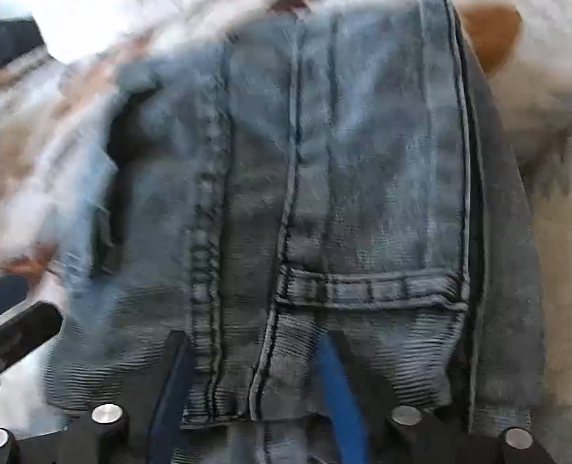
Tell me how far into the scene the spot at (408, 298) sits, measured from the camera.
A: 204 mm
B: 115 mm
Answer: B
which of the spot at (519, 189) and the spot at (118, 408) does the camera see from farther away
A: the spot at (519, 189)
B: the spot at (118, 408)
Answer: A
Depth estimate for the spot at (383, 327), please.
A: 115 mm
B: 60 mm
Answer: A
the depth at the spot at (210, 414)?
A: 54 mm
B: 80 mm
C: 173 mm
D: 118 mm
Answer: D
From where this photo was taken, how far away is the spot at (273, 319)?
A: 180 mm
B: 88 mm
C: 126 mm
Answer: C
Tell me how far into the scene the spot at (131, 334) sits, measured from the camera.
A: 242 mm
B: 132 mm
C: 443 mm
D: 812 mm
Answer: B
need distance the spot at (383, 327) to the spot at (273, 319)
A: 36 mm
B: 22 mm
C: 60 mm
D: 99 mm
Answer: A
